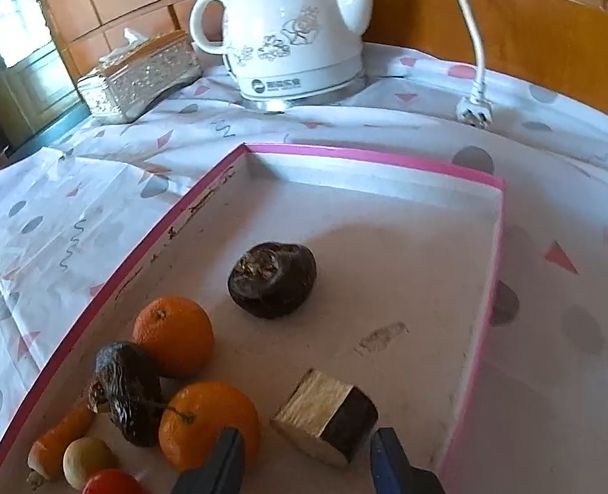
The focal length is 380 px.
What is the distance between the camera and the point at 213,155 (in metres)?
0.34

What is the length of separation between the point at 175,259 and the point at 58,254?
151mm

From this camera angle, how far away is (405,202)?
0.795ft

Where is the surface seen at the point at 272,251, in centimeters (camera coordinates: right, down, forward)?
(-1.6, 0.2, 19.3)

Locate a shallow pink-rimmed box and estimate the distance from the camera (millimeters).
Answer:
(494, 251), 170 millimeters

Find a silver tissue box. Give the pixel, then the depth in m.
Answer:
(137,76), 0.507 m

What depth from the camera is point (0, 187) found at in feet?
1.66

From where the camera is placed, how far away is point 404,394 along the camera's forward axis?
15.0 centimetres

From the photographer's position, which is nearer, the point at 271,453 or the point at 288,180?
the point at 271,453

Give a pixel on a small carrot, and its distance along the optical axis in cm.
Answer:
(60, 440), 14.2 cm

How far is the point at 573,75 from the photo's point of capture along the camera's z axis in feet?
0.99

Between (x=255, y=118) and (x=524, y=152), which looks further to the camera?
(x=255, y=118)

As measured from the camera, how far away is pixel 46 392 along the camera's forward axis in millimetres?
157

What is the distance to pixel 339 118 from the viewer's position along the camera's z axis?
0.34m

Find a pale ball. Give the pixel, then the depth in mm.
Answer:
(87, 460), 127 mm

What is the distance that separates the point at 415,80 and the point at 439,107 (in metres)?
0.08

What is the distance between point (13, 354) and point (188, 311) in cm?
17.9

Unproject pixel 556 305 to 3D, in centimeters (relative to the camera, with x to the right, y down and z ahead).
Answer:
(13.9, 2.4, 17.4)

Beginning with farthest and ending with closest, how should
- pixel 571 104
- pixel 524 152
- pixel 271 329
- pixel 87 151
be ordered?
pixel 87 151, pixel 571 104, pixel 524 152, pixel 271 329

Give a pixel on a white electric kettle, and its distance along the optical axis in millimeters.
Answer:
(290, 31), 342 millimeters

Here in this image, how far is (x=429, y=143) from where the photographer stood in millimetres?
267

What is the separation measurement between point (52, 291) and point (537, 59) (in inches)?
20.39
